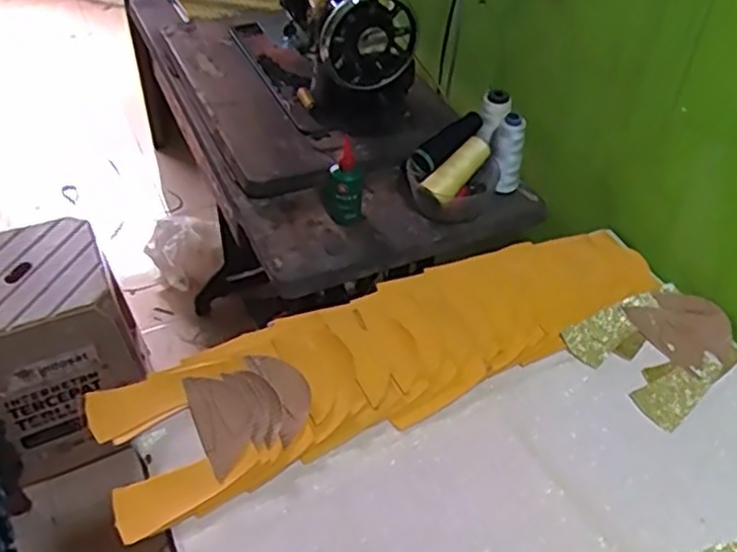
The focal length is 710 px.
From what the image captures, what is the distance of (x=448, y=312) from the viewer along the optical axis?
0.794m

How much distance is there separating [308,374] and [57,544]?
92.0 cm

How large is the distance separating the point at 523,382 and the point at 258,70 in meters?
0.754

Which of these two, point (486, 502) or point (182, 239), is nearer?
point (486, 502)

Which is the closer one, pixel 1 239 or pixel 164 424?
pixel 164 424

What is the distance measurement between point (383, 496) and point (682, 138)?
1.689ft

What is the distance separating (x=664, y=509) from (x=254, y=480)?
0.372 meters

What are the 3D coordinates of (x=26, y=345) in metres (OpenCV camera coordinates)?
(-0.590, 0.119, 1.301)

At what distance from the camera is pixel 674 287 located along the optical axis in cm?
83.3

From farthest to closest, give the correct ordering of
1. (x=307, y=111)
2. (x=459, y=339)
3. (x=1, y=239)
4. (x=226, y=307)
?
(x=226, y=307) > (x=1, y=239) > (x=307, y=111) > (x=459, y=339)

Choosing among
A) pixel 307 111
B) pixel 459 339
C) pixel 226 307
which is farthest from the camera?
pixel 226 307

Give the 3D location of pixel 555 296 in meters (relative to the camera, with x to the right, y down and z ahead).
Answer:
(0.218, 0.024, 0.825)

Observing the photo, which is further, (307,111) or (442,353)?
(307,111)

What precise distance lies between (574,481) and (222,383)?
1.151 feet

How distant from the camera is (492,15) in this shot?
107.8 centimetres

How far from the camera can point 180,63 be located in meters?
1.195

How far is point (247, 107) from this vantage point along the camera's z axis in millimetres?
1085

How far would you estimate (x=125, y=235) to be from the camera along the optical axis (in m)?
2.198

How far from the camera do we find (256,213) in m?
0.970

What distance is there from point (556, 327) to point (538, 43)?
1.414 ft

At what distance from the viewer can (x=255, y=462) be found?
677 mm

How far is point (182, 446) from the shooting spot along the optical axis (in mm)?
707

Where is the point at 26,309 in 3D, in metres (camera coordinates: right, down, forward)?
(-0.588, 0.056, 1.292)
